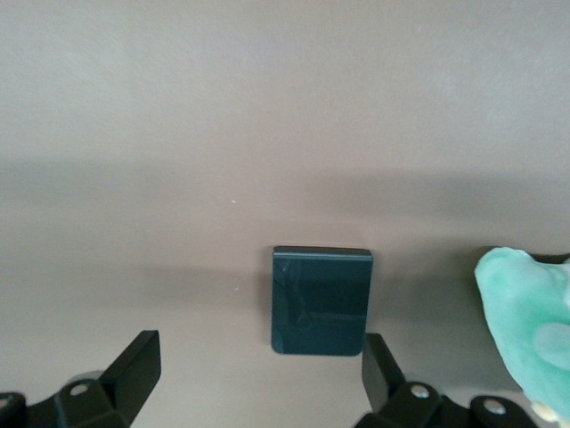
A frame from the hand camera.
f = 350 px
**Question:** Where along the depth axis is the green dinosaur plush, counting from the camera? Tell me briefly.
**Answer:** The green dinosaur plush sits 20.8cm from the camera.

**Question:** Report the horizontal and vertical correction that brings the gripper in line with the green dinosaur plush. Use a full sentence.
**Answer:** To point right at the green dinosaur plush, I need to shift 15.7cm to the right and 0.8cm up.

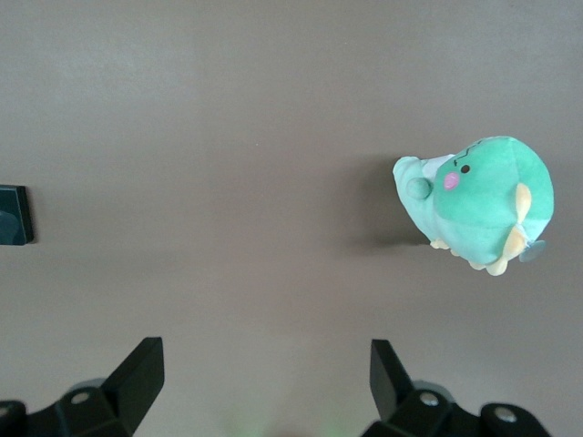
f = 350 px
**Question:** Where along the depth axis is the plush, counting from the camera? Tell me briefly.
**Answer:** The plush sits 31.7cm from the camera.

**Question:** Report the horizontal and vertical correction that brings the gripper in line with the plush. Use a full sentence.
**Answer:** To point right at the plush, I need to shift 18.1cm to the right and 5.7cm up.

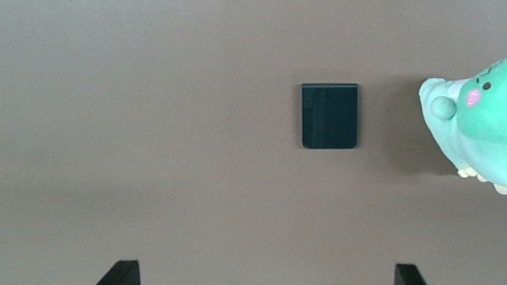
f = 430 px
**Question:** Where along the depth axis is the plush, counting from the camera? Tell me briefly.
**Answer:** The plush sits 39.0cm from the camera.

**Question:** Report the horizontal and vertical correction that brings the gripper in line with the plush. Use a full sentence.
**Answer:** To point right at the plush, I need to shift 19.6cm to the right and 2.7cm up.

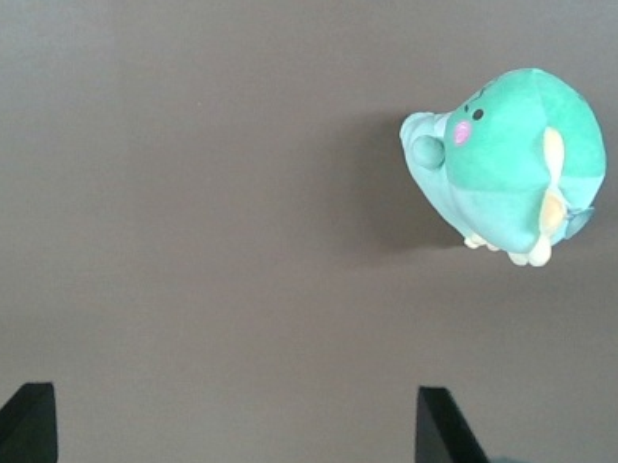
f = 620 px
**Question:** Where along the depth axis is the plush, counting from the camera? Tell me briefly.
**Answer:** The plush sits 39.2cm from the camera.

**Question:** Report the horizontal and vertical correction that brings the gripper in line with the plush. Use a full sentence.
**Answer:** To point right at the plush, I need to shift 15.8cm to the right and 4.0cm up.

